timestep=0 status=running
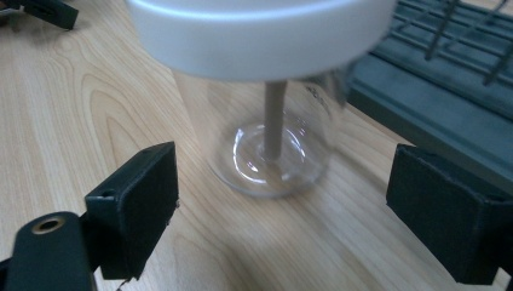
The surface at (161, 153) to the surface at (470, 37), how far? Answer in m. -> 0.222m
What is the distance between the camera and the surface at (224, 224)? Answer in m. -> 0.133m
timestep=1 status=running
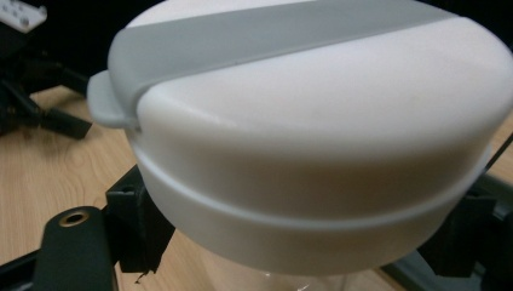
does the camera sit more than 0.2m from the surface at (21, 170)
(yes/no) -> yes
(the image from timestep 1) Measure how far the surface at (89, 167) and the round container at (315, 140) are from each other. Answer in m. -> 0.280m
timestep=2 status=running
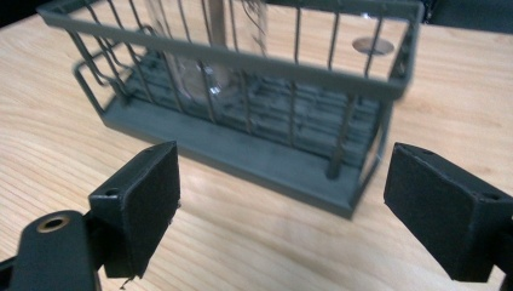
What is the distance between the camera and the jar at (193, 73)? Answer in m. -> 0.198m
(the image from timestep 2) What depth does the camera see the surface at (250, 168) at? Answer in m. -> 0.191m
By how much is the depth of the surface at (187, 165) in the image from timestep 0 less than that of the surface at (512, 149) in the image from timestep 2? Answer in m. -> 0.049m
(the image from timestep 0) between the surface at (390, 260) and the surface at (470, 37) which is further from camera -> the surface at (470, 37)
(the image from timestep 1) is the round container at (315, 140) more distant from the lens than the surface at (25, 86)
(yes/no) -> no
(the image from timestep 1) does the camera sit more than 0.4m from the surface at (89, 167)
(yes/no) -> no
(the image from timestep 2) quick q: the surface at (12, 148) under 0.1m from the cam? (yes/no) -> no
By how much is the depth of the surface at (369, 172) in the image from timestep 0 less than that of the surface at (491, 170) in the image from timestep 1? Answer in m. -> 0.097m
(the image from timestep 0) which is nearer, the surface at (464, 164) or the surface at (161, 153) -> the surface at (161, 153)
